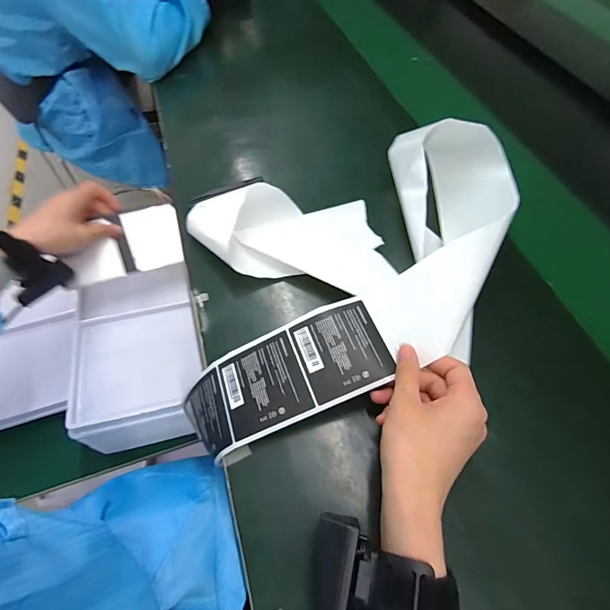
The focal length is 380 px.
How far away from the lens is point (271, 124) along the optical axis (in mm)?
625

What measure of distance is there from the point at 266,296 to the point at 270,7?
86.3 centimetres

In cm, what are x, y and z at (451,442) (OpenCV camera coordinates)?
(10.3, 9.6, 26.6)

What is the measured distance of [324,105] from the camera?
629 millimetres

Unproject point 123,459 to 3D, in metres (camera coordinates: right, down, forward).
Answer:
(-0.269, 0.229, 0.565)

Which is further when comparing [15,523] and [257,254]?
[257,254]

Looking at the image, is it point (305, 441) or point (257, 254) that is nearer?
point (305, 441)

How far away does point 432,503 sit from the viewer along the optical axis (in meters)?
0.250

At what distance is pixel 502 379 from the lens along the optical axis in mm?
376

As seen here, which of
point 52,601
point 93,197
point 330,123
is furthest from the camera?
point 330,123

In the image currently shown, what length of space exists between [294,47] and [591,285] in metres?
0.665

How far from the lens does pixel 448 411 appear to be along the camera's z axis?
0.279 meters

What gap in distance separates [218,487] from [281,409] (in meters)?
0.158

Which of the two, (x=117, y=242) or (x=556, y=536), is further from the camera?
(x=117, y=242)

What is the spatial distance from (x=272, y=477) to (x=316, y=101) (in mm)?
577

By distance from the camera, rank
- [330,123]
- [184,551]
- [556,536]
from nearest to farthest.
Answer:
[556,536] < [184,551] < [330,123]

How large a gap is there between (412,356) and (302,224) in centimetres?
23.5

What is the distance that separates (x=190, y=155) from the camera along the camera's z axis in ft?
1.969

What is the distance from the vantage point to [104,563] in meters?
0.291

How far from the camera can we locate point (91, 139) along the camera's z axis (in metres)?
0.977

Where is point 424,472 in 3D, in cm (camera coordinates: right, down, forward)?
(8.1, 11.3, 25.6)

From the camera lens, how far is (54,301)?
64.1cm

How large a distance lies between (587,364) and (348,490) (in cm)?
26.4
